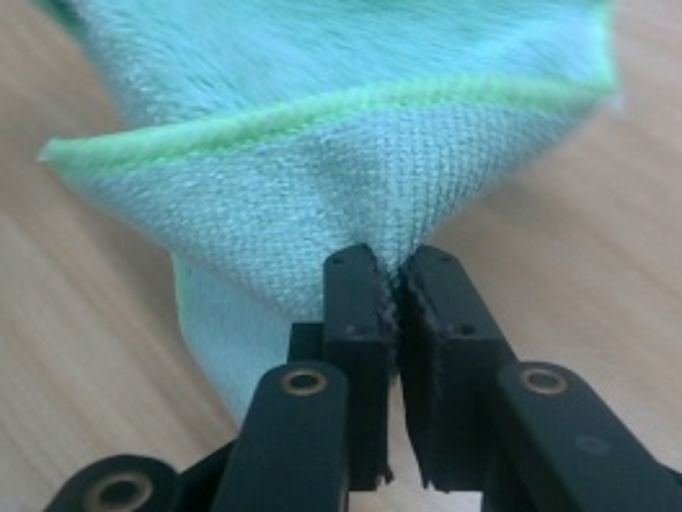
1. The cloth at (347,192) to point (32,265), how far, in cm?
17.9
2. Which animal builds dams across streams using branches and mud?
Beavers build dams across streams using branches and mud.
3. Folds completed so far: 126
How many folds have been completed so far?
126 folds
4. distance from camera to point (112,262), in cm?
23.5
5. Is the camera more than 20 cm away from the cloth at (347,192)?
No
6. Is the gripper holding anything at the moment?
Yes, it is pinching a light blue-green cloth with a bright green edge.
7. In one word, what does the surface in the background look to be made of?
Wood
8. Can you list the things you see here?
A cloth, a gripper and a wooden surface
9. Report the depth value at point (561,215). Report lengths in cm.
22.9
